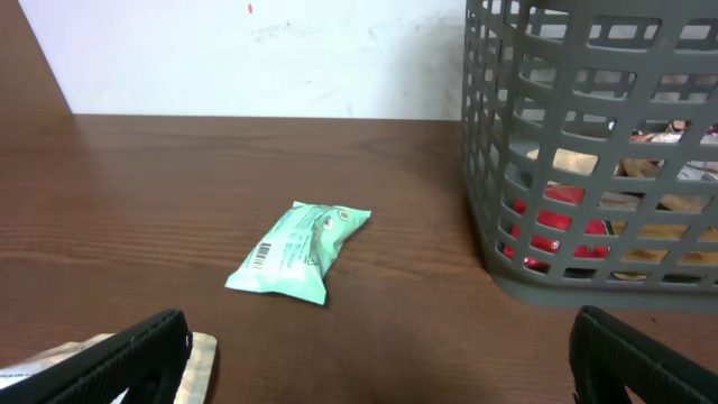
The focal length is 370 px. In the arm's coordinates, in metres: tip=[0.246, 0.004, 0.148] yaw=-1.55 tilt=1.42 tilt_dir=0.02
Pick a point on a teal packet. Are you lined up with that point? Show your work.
Teal packet: pixel (285, 265)
Where the gripper would land if lowered straight down: below the picture
Gap right in the picture ≈ -0.060 m
Gap up in the picture ≈ 0.152 m
Picture right, in the arm's axes = (cos(yaw), sin(yaw)) = (cos(-1.55), sin(-1.55)) = (0.021, -1.000)
Picture up, in the arm's axes = (-sin(yaw), cos(yaw)) = (1.000, 0.021)
Move = gap right * picture right + gap up * picture up = -0.060 * (0.021, -1.000) + 0.152 * (1.000, 0.021) = (0.151, 0.063) m
New position = tip + move = (0.246, 0.004) + (0.151, 0.063) = (0.397, 0.067) m
Distance to move = sqrt(0.151^2 + 0.063^2) = 0.164 m
Lined up (within 0.02 m)? 0.164 >= 0.02, so no
